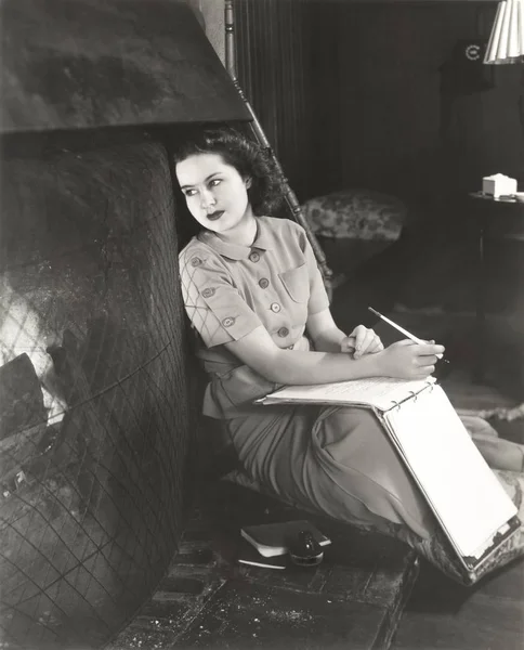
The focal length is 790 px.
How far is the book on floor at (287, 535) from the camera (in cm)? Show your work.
Edge pixels: (240, 531), (330, 542)
Actual span ~ 21.1 cm
Apparent span = sqrt((330 - 240)**2 + (542 - 531)**2) = 91 px
Distance = focal length * actual span / apparent span = 790 * 21.1 / 91 = 183.2 cm
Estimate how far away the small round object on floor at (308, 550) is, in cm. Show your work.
Edge pixels: (305, 530), (305, 566)
Actual span ~ 8.0 cm
Apparent span = 566 - 530 = 36 px
Distance = focal length * actual span / apparent span = 790 * 8.0 / 36 = 175.6 cm
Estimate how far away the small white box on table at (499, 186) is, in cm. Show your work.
Edge pixels: (481, 186), (517, 186)
Actual span ~ 15.1 cm
Apparent span = 517 - 481 = 36 px
Distance = focal length * actual span / apparent span = 790 * 15.1 / 36 = 331.4 cm
